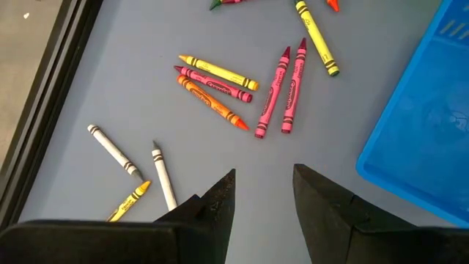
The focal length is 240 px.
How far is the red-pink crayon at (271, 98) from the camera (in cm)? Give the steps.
Physical size ~ 9.0 cm
Edges: (258, 137), (289, 47)
Size in the image = sqrt((289 - 258)**2 + (137 - 47)**2) = 95 px
Depth = focal length * physical size / size in the image = 240 * 9.0 / 95 = 22.7 cm
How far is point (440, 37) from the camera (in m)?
0.195
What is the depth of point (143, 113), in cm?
25.8
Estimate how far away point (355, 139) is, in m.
0.207
